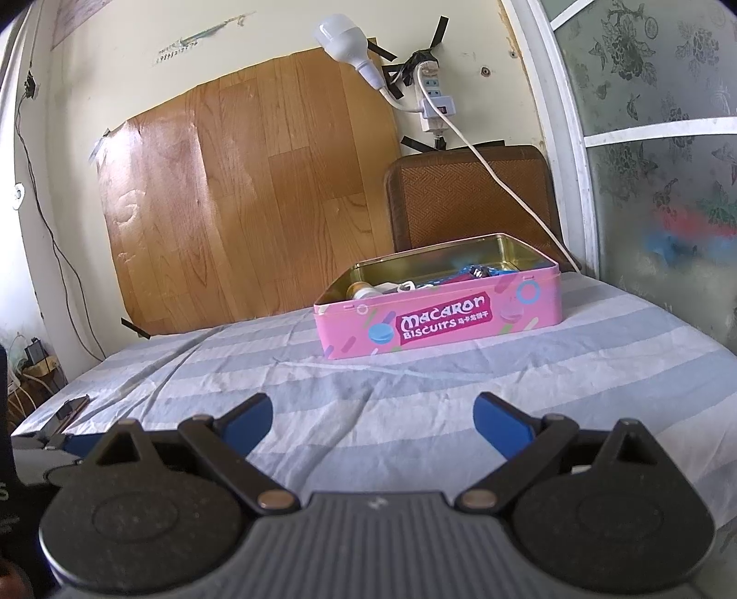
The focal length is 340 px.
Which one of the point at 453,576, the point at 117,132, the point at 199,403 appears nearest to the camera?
the point at 453,576

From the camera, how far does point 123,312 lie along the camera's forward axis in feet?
2.363

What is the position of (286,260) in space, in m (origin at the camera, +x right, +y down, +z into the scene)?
(-0.187, -0.121, 0.681)

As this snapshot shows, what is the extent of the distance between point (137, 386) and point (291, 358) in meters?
0.286

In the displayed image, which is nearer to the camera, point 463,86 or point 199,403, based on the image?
point 199,403

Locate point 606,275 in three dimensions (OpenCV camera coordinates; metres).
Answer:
(0.496, -0.094, 0.614)

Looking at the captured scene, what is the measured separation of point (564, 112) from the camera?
53.9 centimetres

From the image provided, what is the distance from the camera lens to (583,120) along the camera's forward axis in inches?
19.89

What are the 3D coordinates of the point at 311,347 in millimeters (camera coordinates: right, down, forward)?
(-90, 39, 461)

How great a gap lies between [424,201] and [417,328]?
352 mm

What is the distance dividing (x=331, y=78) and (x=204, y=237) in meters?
0.424

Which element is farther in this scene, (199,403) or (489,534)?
(199,403)

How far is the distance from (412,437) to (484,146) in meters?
0.607

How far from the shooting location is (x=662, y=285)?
1.424 feet

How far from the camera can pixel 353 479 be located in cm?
22.1

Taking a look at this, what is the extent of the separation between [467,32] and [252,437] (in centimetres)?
82.3

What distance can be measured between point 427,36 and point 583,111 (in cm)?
36.0

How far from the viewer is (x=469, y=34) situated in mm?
530

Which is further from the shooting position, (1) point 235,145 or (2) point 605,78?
(1) point 235,145

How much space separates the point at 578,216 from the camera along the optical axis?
2.030 ft

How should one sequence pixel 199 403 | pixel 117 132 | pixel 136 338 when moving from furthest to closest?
pixel 136 338
pixel 117 132
pixel 199 403

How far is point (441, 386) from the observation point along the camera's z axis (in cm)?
30.3

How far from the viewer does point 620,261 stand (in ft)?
1.809
